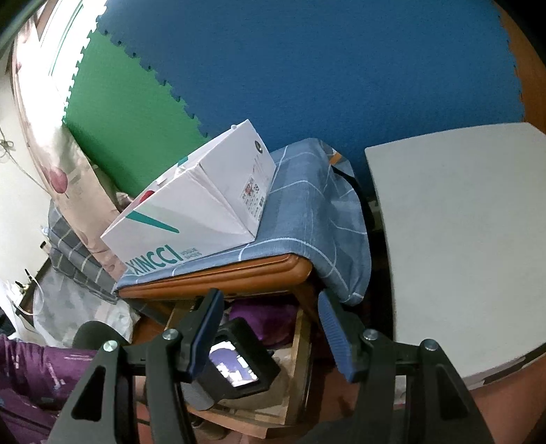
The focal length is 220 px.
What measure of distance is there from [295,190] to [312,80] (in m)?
0.317

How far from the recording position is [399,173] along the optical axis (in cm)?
27.0

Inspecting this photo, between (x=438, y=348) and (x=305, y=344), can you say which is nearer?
(x=438, y=348)

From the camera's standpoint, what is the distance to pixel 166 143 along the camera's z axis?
2.113ft

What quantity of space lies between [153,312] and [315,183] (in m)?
0.517

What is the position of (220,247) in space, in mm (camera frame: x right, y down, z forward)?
(-66, 31, 265)

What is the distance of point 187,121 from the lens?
57.5 cm

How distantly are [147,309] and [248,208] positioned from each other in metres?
0.442

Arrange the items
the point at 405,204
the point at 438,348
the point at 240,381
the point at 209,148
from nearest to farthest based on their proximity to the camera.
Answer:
the point at 438,348
the point at 240,381
the point at 405,204
the point at 209,148

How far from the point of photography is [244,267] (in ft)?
0.745

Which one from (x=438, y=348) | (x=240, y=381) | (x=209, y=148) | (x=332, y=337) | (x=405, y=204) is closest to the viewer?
(x=438, y=348)

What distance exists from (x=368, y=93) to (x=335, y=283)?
436 millimetres

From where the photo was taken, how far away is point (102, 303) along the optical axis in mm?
925

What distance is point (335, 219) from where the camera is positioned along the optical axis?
336 millimetres

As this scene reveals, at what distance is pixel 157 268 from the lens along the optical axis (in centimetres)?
32.8

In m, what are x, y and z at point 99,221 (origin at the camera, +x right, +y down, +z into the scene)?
(-0.761, -0.017, 0.719)

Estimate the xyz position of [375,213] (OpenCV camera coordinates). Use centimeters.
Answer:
(28.7, -2.8, 55.8)

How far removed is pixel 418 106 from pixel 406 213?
1.229 ft

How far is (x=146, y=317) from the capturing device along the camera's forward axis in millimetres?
1105

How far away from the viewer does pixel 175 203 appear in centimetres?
23.1

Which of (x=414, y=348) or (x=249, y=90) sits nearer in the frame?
(x=414, y=348)

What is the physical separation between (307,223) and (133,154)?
0.801 m

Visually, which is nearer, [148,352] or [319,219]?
[148,352]
